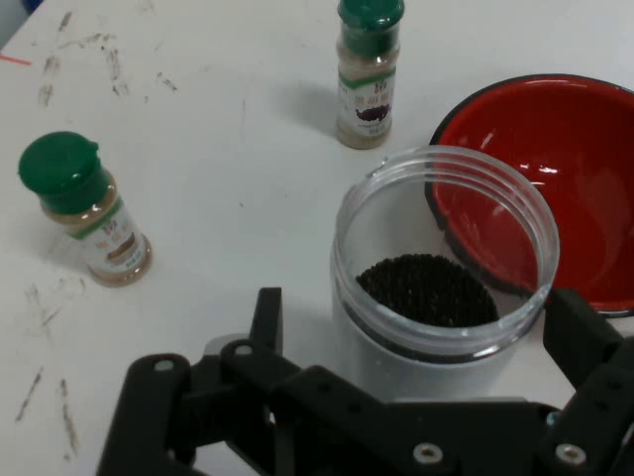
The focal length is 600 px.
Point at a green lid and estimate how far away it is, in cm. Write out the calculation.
Position in the image: (60, 166)
Edges: (50, 134), (75, 214)
Apparent size = √((75 − 50)² + (214 − 134)²) = 84 px
Real size ≈ 4.0 cm
Distance from the camera = focal length × real size / apparent size = 600 × 4.0 / 84 = 28.6 cm
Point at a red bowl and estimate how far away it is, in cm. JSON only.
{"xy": [562, 128], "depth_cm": 36.5}
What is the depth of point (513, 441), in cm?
10.5
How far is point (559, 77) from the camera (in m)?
0.353
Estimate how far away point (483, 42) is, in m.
0.459
